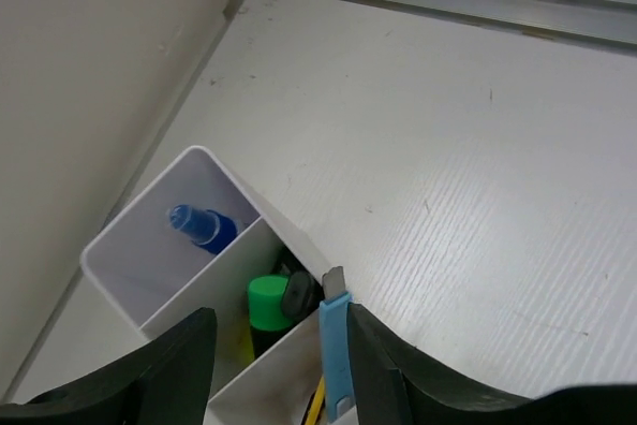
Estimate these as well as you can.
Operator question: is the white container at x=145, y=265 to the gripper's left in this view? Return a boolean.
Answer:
true
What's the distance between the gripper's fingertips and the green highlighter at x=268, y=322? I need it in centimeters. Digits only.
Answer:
8.9
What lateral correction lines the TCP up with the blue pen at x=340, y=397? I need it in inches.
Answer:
1.1 right
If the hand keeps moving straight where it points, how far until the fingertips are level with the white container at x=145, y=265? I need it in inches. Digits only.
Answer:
3.2
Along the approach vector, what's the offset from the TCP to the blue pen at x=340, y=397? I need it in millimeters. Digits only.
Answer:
8
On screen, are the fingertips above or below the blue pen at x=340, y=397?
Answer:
above
